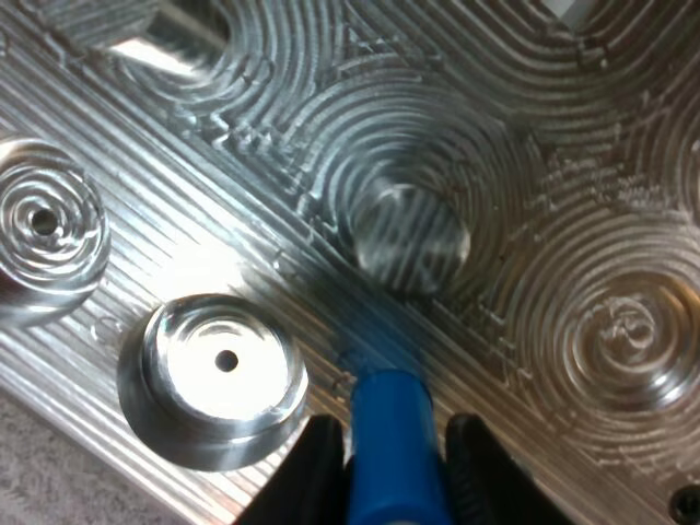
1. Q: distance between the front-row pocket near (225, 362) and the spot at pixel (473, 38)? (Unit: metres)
0.09
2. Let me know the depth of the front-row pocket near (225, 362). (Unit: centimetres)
15
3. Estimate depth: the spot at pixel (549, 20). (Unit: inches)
5
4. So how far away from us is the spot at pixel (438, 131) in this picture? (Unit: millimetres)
136
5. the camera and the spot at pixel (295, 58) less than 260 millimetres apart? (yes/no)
yes
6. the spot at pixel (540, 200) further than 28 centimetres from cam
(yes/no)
no
